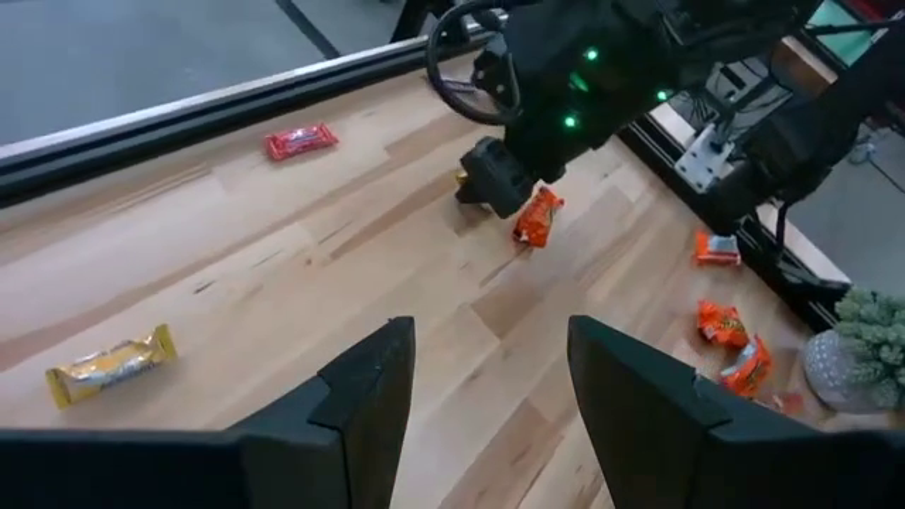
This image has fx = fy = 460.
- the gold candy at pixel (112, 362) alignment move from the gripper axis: left 20 cm; down 9 cm
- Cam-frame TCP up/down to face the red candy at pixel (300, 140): up
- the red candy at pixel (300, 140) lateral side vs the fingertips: left
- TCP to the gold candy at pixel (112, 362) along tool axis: 12 cm
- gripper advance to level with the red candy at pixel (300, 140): 31 cm
